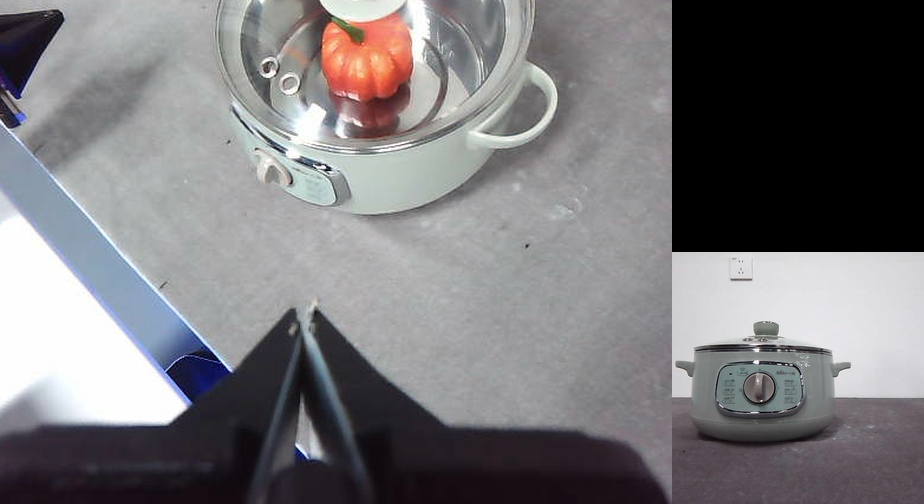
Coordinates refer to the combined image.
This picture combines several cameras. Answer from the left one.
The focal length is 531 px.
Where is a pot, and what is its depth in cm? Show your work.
Location: (412, 174)
Edges: (224, 76), (550, 76)
Size in the image = 550 - 224 = 326 px
Physical size: about 24.0 cm
Distance = focal length * physical size / size in the image = 531 * 24.0 / 326 = 39.1 cm
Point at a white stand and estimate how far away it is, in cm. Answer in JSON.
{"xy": [10, 327], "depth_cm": 53.6}
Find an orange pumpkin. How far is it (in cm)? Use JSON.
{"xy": [368, 58], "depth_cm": 42.1}
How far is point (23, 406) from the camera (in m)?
0.50
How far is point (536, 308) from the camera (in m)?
0.44
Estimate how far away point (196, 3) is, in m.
0.62
